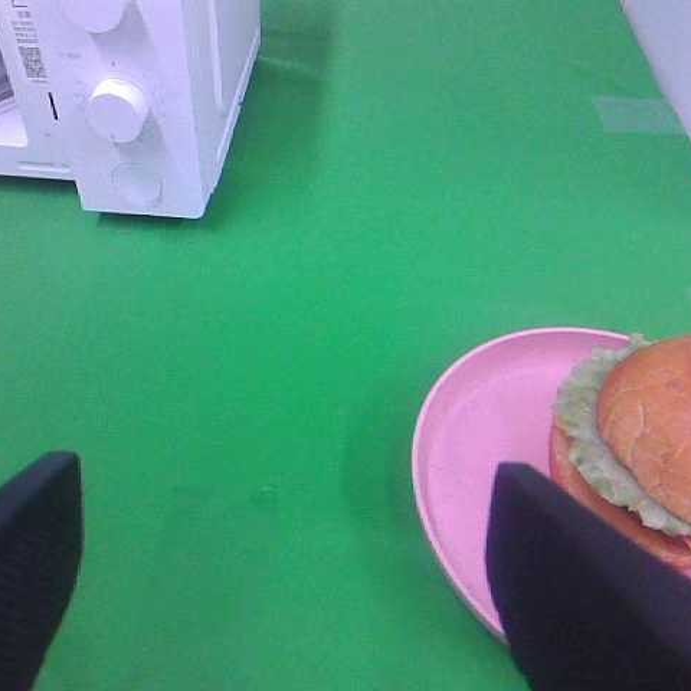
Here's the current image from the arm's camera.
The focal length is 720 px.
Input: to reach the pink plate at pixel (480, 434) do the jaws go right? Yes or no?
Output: Yes.
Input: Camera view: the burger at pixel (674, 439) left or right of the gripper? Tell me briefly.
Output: The burger at pixel (674, 439)? right.
